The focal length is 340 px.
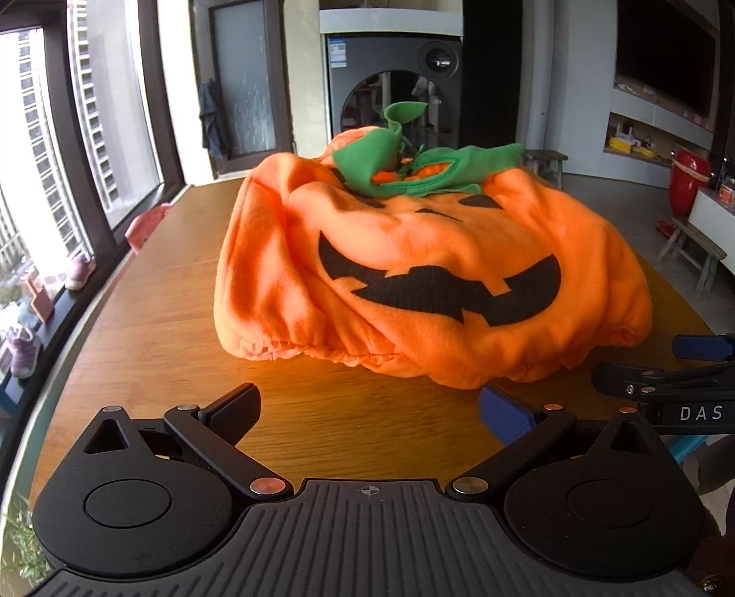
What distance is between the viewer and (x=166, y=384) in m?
0.212

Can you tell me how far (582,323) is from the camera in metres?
0.172

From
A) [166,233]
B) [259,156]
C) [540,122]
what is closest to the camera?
[166,233]

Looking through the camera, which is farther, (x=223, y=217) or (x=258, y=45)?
(x=258, y=45)

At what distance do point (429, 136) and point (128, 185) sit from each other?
1.535 meters

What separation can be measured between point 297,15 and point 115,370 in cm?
162.9

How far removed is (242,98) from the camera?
4.565ft

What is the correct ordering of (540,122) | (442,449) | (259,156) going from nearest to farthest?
1. (442,449)
2. (259,156)
3. (540,122)

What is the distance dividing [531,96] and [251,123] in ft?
5.929

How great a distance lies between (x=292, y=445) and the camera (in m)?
0.178

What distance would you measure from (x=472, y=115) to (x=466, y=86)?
16.3cm

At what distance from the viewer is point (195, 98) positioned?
52.55 inches

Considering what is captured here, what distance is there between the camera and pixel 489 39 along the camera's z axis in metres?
1.269

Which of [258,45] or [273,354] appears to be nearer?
[273,354]

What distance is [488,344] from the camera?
6.97 inches

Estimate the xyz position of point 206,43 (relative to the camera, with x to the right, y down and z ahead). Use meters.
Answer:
(-0.787, -1.270, 1.158)

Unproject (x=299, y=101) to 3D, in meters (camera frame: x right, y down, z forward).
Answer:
(-0.323, -0.962, 1.393)

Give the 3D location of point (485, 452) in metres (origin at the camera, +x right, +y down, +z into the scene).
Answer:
(0.065, 0.082, 0.167)

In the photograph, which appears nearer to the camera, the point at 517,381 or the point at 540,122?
the point at 517,381

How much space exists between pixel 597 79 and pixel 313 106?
7.368ft

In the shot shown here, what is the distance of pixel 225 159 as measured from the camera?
1.532m

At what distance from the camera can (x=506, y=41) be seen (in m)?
1.286

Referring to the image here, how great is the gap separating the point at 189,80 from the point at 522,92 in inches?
79.43
